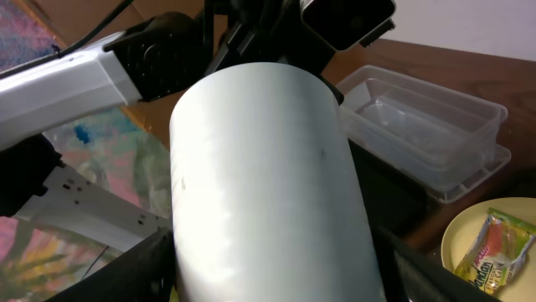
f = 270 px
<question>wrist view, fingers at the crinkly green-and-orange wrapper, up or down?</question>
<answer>Down</answer>
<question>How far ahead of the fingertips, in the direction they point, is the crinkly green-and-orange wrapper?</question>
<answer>Approx. 17.8 cm</answer>
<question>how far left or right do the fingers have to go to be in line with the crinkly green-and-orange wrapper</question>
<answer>Right by 28.0 cm</answer>
